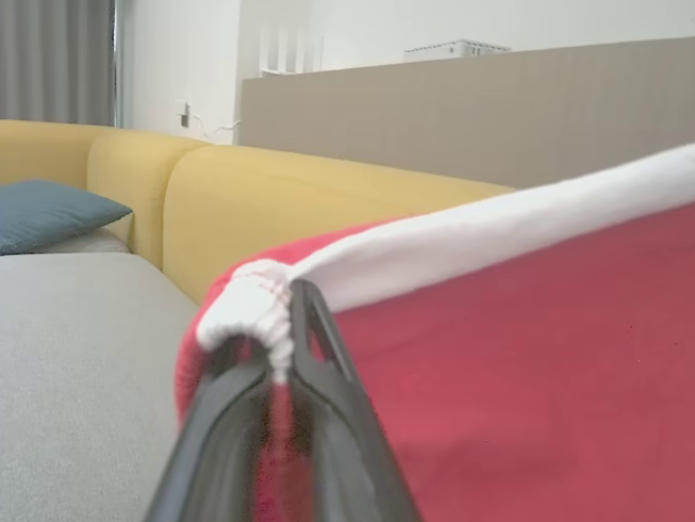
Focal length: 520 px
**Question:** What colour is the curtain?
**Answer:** Grey

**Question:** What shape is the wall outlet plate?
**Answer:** It looks roughly rectangular.

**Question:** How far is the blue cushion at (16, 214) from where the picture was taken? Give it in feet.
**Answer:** The blue cushion at (16, 214) sits 4.4 ft from the camera.

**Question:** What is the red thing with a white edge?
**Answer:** It is a piece of fabric with a white band along its edge.

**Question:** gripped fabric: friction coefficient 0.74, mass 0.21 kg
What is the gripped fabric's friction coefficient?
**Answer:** 0.74

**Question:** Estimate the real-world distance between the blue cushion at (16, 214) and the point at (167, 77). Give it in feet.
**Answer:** The segment joining the blue cushion at (16, 214) and the point at (167, 77) has a length of 4.1 ft.

